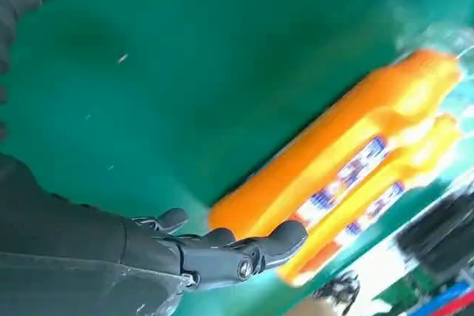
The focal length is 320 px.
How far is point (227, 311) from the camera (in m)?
0.559
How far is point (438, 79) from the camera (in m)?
0.271
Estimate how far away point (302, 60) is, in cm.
25.9
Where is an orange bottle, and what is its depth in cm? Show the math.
Pixel: (377, 117)
Endpoints: (315, 120), (363, 177)
Span in pixels = sqrt((363 - 315)^2 + (177 - 120)^2) = 75 px
Physical span ≈ 6.9 cm
Depth = focal length * physical span / span in pixels = 320 * 6.9 / 75 = 29.4 cm
